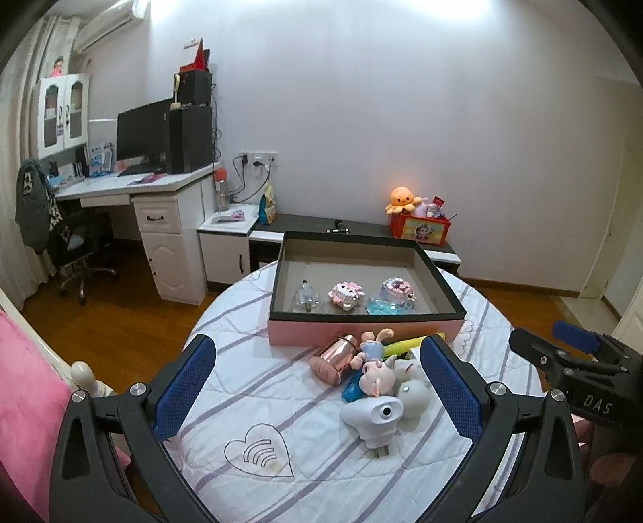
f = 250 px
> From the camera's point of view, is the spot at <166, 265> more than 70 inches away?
no
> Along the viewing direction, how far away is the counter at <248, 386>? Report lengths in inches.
roughly 10.0 inches
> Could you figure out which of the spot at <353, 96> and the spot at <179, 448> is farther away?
the spot at <353, 96>
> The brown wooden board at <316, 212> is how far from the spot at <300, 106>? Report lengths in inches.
not in this picture
